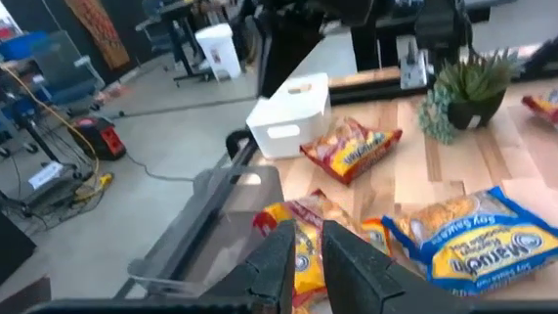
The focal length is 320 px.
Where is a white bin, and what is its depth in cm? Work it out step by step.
Position in the image: (214, 37)
Endpoints: (211, 27), (223, 69)
Apparent size = √((223 - 211)² + (69 - 27)²) = 44 px
True size ≈ 49.8 cm
Depth = focal length · true size / apparent size = 320 · 49.8 / 44 = 362.2 cm
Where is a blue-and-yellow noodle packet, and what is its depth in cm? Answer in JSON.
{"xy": [477, 242], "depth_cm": 31.3}
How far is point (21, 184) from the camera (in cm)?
286.6
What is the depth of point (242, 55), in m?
4.010
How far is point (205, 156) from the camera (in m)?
2.589
